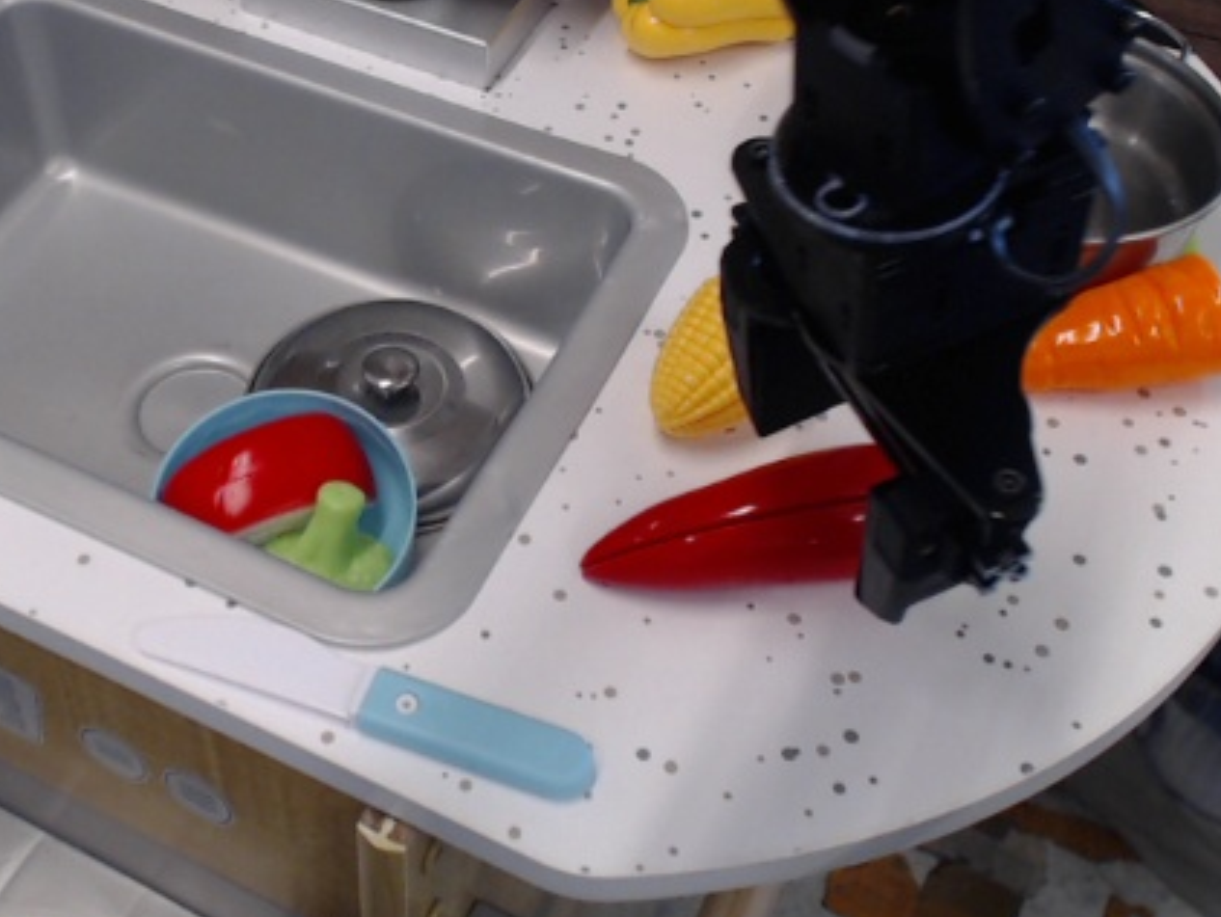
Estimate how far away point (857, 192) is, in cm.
30.0
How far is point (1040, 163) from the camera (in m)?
0.30
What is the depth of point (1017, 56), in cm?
26.3
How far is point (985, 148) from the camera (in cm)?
27.9
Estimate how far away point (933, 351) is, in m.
0.33
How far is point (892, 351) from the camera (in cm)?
32.5
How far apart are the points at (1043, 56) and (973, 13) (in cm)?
2.8
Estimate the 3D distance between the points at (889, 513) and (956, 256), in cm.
5.3
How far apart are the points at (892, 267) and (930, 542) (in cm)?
6.0
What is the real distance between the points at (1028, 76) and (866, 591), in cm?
13.5
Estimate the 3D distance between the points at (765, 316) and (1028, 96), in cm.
10.5
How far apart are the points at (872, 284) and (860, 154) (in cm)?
2.7
